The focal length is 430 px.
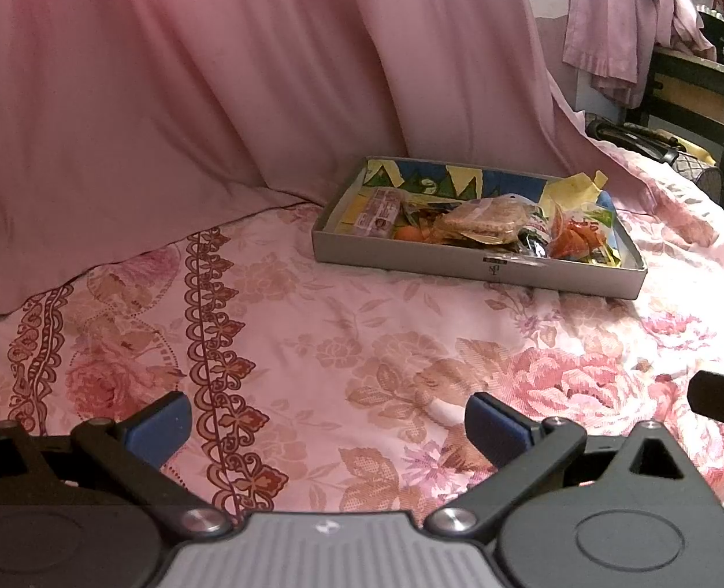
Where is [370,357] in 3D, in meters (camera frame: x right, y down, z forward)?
(0.007, 0.050, 0.335)

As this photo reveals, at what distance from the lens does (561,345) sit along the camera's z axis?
0.350m

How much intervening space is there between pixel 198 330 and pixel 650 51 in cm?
107.5

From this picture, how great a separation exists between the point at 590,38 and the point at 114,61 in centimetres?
92.3

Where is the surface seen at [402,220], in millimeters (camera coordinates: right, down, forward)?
(45, -81, 469)

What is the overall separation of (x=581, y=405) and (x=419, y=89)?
475mm

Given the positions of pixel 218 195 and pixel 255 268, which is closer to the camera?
pixel 255 268

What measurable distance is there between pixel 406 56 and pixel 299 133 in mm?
191

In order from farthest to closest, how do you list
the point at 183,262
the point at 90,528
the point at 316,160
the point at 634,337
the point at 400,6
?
the point at 316,160, the point at 400,6, the point at 183,262, the point at 634,337, the point at 90,528

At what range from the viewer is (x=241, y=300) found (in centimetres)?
38.9

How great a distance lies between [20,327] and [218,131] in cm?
36.1

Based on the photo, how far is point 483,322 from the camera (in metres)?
0.375

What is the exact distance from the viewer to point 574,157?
60.1cm

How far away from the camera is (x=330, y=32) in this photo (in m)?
0.530

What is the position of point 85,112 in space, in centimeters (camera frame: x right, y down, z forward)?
(-35.5, -23.9, 43.4)

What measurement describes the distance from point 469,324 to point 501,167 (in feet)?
1.263

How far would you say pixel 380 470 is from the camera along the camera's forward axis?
255 millimetres

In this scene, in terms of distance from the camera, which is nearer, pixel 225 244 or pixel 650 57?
pixel 225 244

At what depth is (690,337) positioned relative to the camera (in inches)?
14.01

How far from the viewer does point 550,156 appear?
24.44 inches

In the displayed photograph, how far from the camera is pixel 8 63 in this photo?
0.328m

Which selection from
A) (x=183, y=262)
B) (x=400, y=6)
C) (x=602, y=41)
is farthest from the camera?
(x=602, y=41)

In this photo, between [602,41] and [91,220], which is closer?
[91,220]
